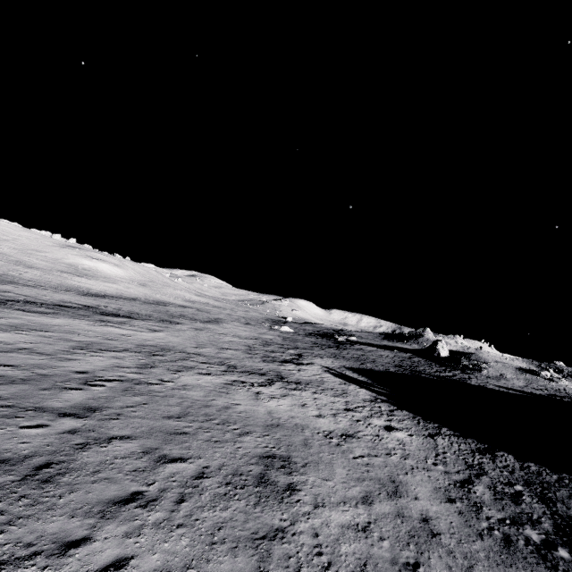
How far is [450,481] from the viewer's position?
1398 centimetres

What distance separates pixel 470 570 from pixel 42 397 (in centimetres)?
1672

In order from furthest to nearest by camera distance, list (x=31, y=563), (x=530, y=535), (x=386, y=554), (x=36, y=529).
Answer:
1. (x=530, y=535)
2. (x=386, y=554)
3. (x=36, y=529)
4. (x=31, y=563)

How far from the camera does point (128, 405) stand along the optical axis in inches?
527

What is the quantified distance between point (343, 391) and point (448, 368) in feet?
103

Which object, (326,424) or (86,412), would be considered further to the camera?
(326,424)

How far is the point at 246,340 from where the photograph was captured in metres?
41.8

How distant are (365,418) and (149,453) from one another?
14.9 meters

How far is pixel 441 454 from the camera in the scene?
1688 cm

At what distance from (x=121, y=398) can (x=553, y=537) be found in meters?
19.2

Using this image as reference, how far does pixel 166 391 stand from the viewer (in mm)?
16203

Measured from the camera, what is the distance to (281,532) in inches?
325

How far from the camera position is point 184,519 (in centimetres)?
782

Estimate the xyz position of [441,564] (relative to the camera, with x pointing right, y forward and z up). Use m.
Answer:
(4.65, 8.57, -8.34)

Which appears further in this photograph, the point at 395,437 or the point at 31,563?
the point at 395,437

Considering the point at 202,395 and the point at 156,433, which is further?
the point at 202,395

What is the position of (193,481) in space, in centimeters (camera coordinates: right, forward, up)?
(-305, 942, -643)

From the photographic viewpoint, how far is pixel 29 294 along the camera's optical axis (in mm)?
34094

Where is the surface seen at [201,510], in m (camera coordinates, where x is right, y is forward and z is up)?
(-2.45, 8.28, -6.51)

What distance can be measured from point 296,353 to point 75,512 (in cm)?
3567

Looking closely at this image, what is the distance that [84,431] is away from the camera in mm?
10562

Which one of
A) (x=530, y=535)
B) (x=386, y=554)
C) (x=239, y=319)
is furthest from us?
(x=239, y=319)

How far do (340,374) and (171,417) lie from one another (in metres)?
23.6
